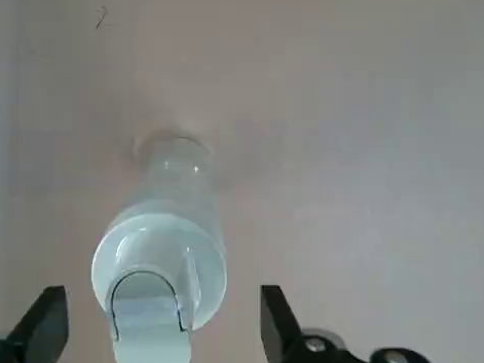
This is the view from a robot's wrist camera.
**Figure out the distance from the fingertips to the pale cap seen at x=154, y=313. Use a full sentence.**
From the fingertips, the distance to the pale cap seen at x=154, y=313 comes to 0.015m.

